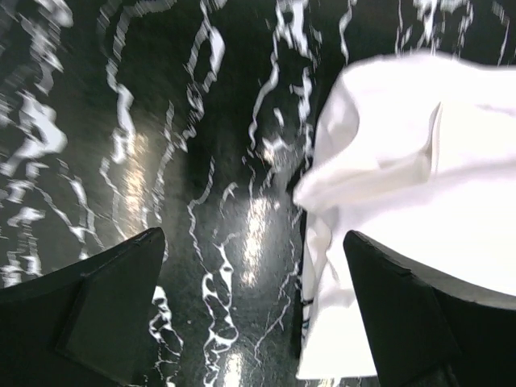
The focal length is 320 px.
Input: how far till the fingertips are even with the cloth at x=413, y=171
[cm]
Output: Approximately 8.5 centimetres.
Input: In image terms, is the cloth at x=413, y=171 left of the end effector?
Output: No.
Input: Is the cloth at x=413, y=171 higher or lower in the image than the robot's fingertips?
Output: Higher.
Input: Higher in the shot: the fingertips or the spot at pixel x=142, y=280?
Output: The fingertips.
